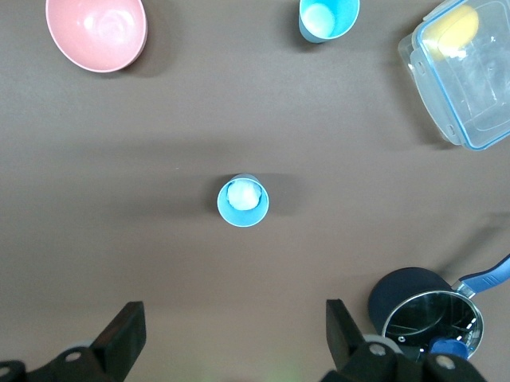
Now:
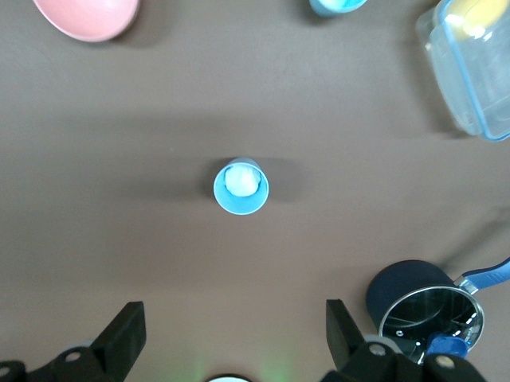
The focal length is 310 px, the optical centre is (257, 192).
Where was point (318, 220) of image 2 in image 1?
[317, 231]
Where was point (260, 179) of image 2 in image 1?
[261, 193]
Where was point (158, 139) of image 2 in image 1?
[164, 159]
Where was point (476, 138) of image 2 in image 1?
[462, 148]
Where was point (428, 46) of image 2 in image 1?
[410, 66]
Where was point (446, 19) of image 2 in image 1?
[423, 42]
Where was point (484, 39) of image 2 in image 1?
[459, 58]
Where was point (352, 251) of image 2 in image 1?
[352, 260]
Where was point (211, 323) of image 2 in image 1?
[217, 336]
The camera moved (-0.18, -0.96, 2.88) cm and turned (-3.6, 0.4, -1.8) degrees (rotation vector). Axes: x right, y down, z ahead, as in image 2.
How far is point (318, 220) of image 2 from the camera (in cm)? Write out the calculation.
In image 1: (317, 231)
Lens distortion: small
With the camera's turn undone = (317, 231) rotated by (3.6, -0.4, 1.8) degrees = (313, 213)
Parallax in y = 213 - 220 = -7 px, too small to triangulate
Estimated depth ≈ 52.9 cm
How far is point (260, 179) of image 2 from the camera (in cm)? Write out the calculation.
In image 1: (261, 193)
Lens distortion: small
With the camera's turn undone = (261, 193) rotated by (3.6, -0.4, 1.8) degrees = (259, 174)
Parallax in y = 174 - 179 = -5 px, too small to triangulate
Estimated depth ≈ 48.7 cm
